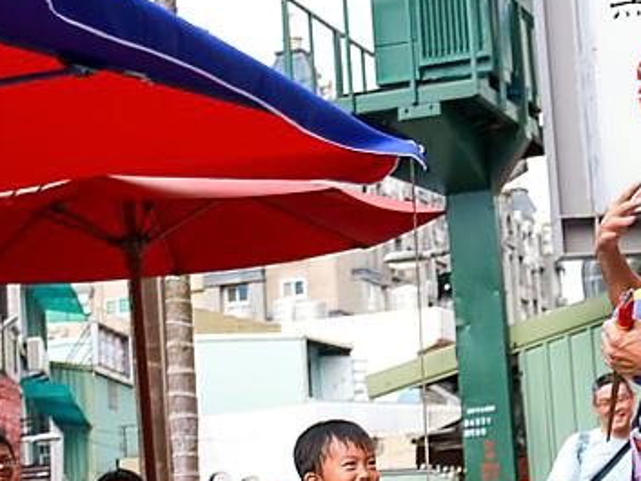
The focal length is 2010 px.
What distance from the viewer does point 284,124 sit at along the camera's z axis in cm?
739

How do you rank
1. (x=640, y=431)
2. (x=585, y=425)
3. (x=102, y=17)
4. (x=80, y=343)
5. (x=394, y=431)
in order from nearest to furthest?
(x=640, y=431) < (x=102, y=17) < (x=585, y=425) < (x=394, y=431) < (x=80, y=343)

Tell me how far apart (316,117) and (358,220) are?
2.41 metres

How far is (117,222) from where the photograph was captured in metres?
9.70

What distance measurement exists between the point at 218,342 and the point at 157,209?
166ft

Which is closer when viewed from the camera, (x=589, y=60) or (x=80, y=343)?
(x=589, y=60)

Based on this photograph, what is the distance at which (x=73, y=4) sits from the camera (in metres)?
5.87

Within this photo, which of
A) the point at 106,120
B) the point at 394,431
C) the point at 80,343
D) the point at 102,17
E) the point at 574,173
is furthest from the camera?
the point at 80,343

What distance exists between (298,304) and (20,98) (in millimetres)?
72617

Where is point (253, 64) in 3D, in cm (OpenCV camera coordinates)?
(-22, -57, 660)

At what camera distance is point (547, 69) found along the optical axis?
15.5 meters

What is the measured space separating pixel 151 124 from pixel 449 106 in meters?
11.5

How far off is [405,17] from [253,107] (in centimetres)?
1270

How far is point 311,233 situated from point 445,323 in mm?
60035

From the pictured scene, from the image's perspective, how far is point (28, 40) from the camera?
21.1 ft

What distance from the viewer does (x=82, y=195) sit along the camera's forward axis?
9091 millimetres

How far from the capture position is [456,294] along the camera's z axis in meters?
19.5

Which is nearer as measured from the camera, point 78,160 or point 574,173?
point 78,160

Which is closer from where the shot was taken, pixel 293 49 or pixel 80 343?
pixel 293 49

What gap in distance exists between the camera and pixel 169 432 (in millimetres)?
14296

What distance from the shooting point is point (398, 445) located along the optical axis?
2245 inches

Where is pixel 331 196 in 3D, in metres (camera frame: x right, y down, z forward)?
(0.05, -0.20, 9.15)

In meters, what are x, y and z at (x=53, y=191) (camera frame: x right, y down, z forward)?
(-1.18, -0.22, 9.03)
